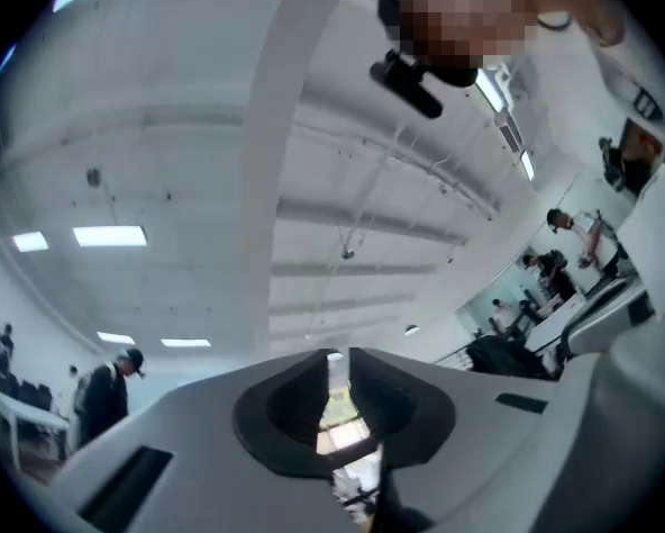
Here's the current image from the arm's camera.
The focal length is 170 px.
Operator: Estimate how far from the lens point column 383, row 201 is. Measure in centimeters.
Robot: The depth is 296.2 cm.
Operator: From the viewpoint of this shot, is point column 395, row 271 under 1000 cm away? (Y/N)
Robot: Y
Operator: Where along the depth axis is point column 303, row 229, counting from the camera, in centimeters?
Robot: Roughly 304.2 cm from the viewpoint.
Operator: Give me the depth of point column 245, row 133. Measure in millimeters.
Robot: It's 598 mm away.
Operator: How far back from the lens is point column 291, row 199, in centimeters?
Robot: It's roughly 251.3 cm from the lens.
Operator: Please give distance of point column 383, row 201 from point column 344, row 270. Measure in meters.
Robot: Looks like 1.903 m.
